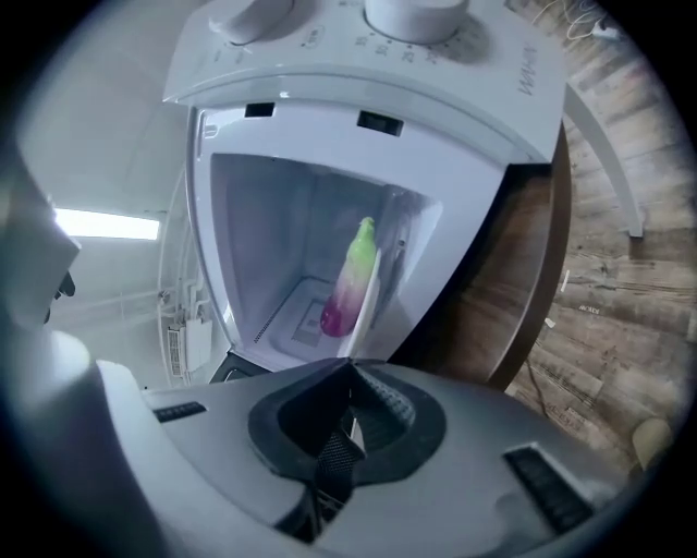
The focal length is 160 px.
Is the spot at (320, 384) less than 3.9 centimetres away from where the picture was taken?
Nope

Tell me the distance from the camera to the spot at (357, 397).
Roughly 9.2 centimetres.

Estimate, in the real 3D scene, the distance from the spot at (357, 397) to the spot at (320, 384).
Looks like 3.7 centimetres.

